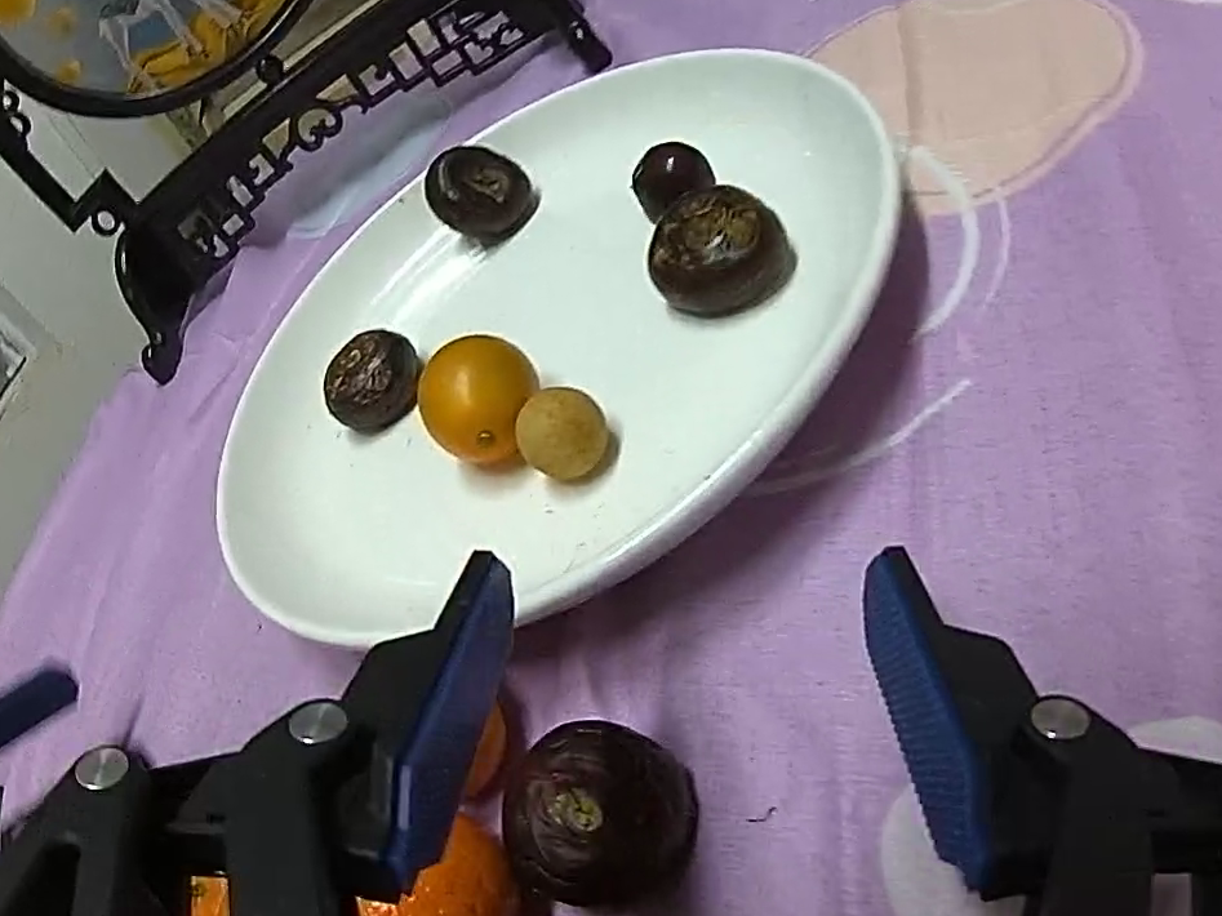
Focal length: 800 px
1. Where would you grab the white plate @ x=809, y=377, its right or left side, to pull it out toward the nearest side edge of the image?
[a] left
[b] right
b
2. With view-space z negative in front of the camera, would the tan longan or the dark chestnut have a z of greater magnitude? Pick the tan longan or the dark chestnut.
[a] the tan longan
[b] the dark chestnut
a
